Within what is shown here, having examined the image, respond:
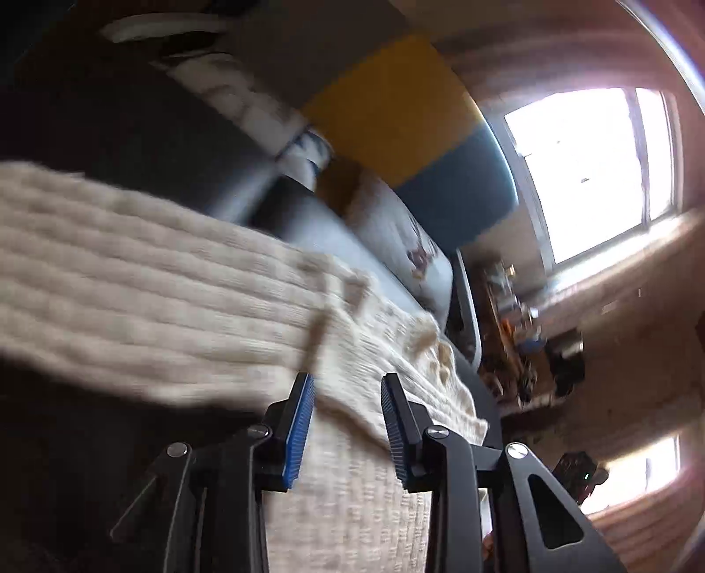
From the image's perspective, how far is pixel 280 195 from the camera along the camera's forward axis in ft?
0.883

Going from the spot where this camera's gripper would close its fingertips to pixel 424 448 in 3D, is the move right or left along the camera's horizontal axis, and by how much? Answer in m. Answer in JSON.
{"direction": "right", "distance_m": 0.025}

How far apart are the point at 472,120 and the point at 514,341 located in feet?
4.437

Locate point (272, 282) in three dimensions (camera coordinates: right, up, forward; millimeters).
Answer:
(-56, 19, 201)

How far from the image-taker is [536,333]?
4.477 ft

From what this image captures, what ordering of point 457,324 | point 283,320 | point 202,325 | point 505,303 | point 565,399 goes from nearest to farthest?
1. point 202,325
2. point 283,320
3. point 457,324
4. point 505,303
5. point 565,399

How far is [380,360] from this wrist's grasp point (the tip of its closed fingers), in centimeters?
14.2

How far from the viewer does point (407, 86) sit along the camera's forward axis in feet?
1.861

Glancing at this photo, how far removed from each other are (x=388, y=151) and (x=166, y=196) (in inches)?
28.36

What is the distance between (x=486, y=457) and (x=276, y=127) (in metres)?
0.598

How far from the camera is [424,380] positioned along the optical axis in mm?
334

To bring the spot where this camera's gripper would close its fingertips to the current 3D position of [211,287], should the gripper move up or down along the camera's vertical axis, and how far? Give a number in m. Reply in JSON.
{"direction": "up", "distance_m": 0.048}

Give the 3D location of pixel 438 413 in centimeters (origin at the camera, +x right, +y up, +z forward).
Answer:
(12.5, -14.3, 33.4)

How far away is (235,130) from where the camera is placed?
24.6 centimetres

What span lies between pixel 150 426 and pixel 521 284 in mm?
1831

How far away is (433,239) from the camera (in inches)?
37.11

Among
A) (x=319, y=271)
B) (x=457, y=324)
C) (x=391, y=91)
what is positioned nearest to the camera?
(x=319, y=271)

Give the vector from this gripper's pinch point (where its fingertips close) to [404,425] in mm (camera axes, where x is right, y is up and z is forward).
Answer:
(20, -5, -47)

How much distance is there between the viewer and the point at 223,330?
15.7 centimetres

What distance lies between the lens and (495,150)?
706 millimetres

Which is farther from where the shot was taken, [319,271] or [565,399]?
[565,399]

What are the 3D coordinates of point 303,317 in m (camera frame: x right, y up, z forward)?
(-0.033, -0.007, 0.210)

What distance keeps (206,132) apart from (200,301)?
0.193 m

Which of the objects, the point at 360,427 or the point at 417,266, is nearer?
the point at 360,427

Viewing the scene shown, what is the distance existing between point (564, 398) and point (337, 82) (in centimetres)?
303.4

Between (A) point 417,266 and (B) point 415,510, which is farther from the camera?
(A) point 417,266

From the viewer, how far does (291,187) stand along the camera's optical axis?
0.290 meters
